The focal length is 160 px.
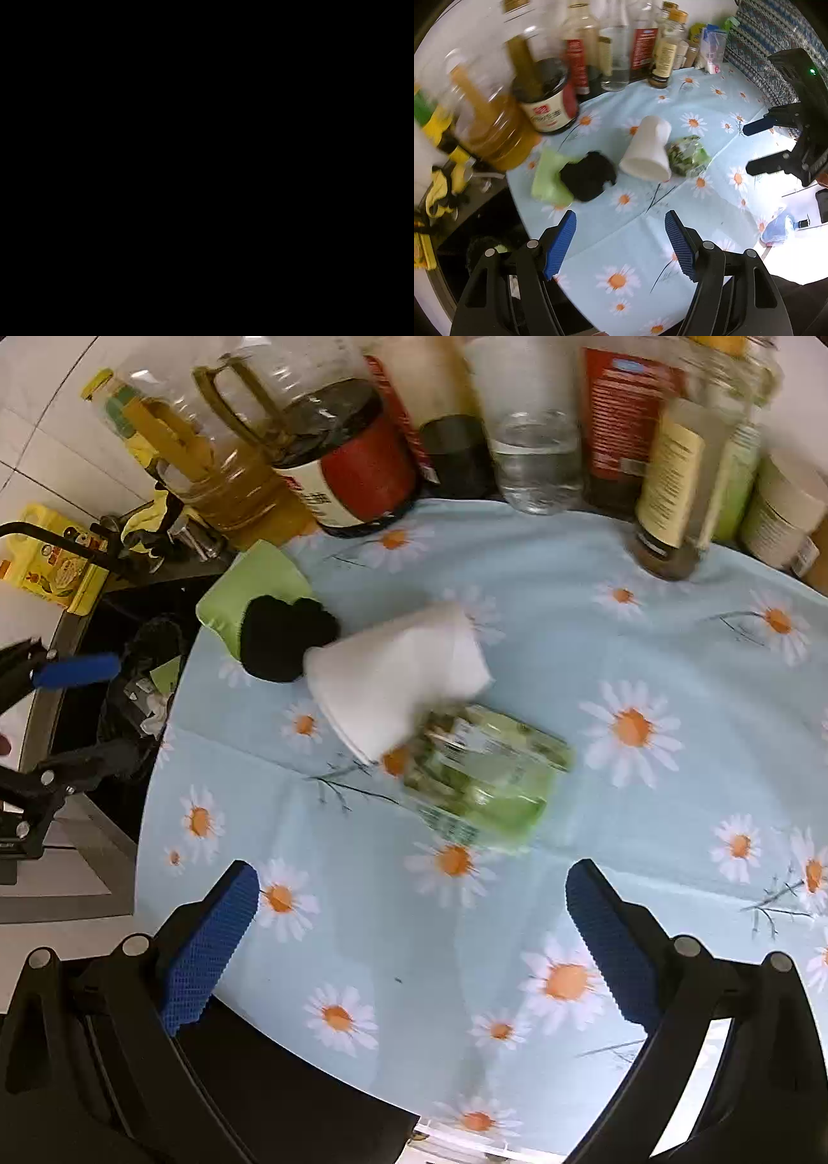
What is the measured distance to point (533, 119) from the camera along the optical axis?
22.9 cm

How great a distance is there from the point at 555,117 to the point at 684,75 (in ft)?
1.198

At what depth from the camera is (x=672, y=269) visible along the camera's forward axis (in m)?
0.213

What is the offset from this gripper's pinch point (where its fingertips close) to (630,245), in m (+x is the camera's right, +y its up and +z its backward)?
(0.013, -0.076, -0.094)

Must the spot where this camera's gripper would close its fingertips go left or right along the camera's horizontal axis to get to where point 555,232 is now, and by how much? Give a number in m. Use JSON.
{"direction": "left", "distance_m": 0.039}

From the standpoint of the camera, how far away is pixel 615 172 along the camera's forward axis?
0.735 ft

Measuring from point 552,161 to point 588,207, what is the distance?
0.091m

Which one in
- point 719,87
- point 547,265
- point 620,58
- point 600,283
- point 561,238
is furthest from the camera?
point 719,87

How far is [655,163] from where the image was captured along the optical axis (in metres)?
0.204

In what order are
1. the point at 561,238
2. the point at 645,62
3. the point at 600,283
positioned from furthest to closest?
the point at 645,62 → the point at 600,283 → the point at 561,238

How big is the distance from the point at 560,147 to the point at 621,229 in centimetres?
17.4

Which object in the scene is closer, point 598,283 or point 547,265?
point 547,265

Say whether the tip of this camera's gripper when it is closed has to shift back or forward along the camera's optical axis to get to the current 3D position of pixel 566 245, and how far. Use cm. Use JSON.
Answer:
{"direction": "back", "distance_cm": 3.9}

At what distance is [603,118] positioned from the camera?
0.294m

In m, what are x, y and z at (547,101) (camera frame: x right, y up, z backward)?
(-0.108, 0.101, -0.198)

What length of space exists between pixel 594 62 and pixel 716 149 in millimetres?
292

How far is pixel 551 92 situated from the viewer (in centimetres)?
19.1

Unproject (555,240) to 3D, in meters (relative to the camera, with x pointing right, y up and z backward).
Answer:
(-0.037, -0.038, -0.078)

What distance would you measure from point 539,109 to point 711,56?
483 mm

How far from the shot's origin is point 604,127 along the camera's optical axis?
0.287 metres

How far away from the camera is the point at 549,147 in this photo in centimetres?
26.9

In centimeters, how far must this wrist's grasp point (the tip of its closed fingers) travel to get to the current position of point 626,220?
11.4

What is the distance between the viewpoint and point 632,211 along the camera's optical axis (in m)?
0.242

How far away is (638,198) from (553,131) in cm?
18.9

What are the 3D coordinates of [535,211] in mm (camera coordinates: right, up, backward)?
(-142, -64, -230)

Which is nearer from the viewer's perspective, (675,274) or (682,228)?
(682,228)

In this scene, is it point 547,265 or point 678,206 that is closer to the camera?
point 547,265
